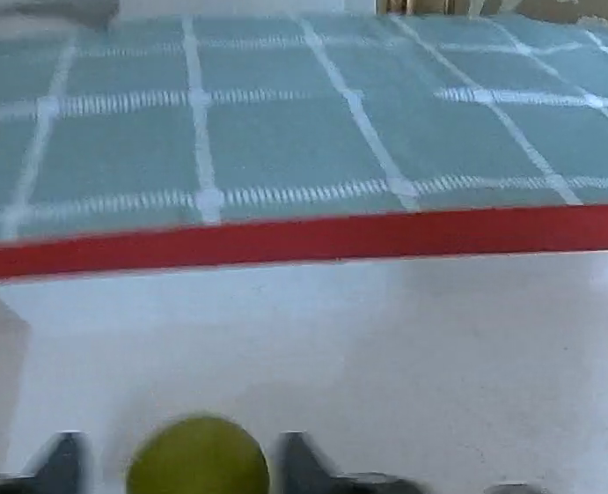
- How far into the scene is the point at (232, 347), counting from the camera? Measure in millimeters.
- Around 212 millimeters
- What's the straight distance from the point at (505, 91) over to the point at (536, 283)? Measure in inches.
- Around 8.4 inches
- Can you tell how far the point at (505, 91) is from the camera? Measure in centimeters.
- Around 41.9 centimeters
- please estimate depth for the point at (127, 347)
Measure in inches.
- Around 8.2 inches
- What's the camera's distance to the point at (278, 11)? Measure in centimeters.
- Around 68.1 centimeters
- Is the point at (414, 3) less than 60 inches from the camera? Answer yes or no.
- Yes
